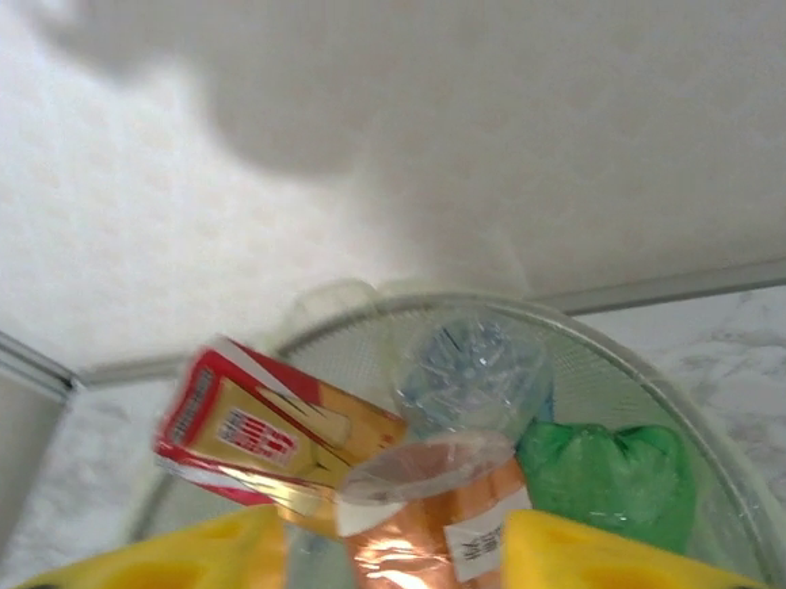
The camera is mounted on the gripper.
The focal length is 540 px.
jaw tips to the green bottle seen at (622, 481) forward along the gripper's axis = 75 mm
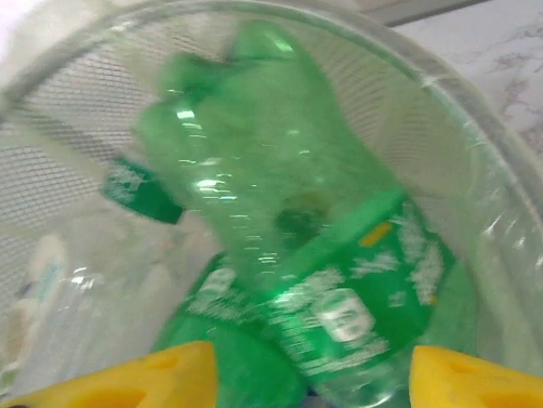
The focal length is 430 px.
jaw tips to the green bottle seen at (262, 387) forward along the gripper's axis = 31 mm
